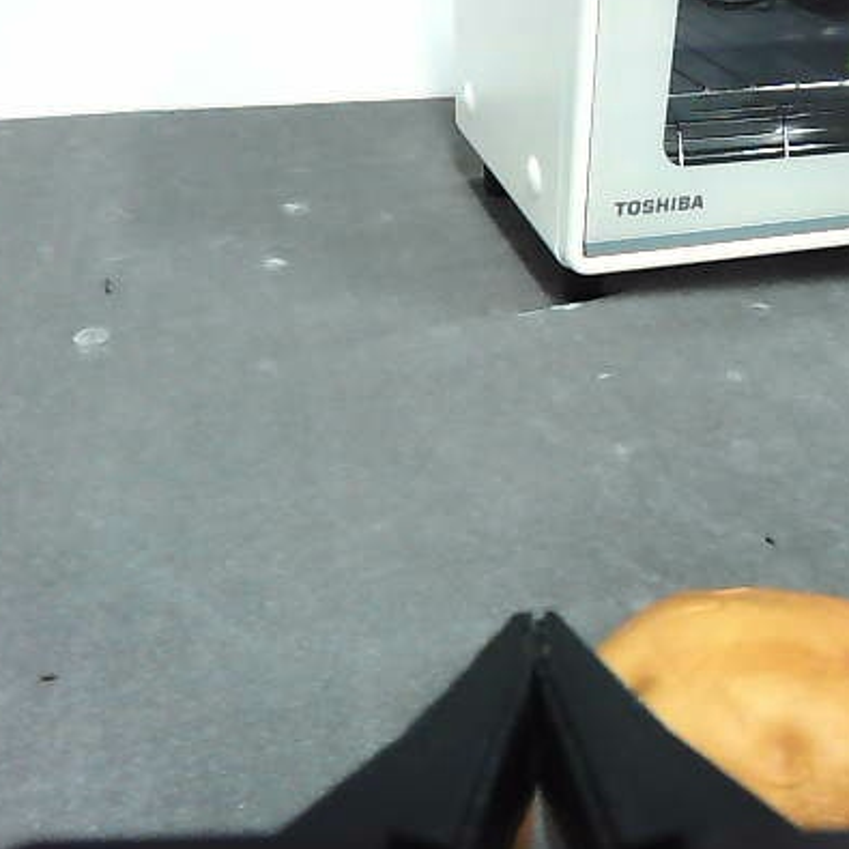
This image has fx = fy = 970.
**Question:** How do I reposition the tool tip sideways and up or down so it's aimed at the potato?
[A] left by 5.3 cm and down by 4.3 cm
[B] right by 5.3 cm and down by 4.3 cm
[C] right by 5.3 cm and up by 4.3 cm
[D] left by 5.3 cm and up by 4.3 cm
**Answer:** B

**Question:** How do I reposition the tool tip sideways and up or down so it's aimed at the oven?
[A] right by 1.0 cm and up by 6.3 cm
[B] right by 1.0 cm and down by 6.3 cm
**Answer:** A

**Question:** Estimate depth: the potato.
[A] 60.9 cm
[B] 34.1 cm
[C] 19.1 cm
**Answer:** C

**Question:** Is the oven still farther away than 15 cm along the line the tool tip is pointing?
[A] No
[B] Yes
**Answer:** B

